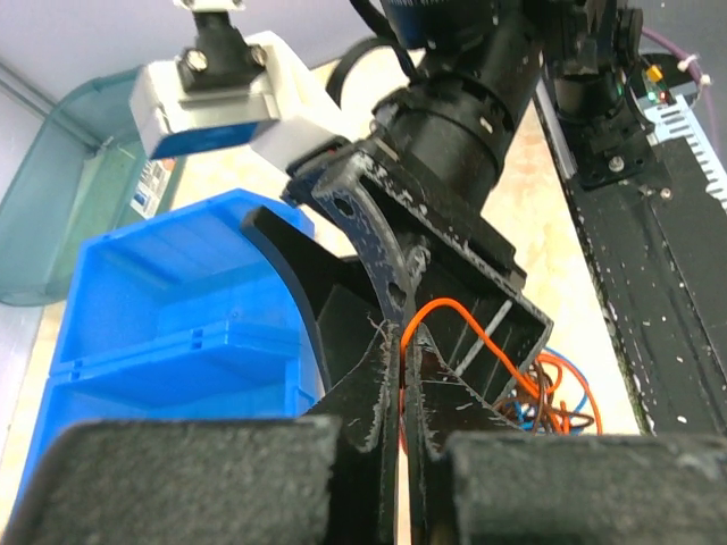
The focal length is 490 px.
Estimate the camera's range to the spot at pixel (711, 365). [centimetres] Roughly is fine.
I'd say 35 cm.
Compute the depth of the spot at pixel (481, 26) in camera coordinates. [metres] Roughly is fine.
Maybe 0.20 m.
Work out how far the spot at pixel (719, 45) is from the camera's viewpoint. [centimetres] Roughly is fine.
Estimated at 46 cm.
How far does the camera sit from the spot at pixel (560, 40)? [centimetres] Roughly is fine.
The depth is 25 cm.
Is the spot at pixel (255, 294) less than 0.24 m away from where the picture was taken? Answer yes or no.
No.
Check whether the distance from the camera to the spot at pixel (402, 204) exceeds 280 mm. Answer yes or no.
No.
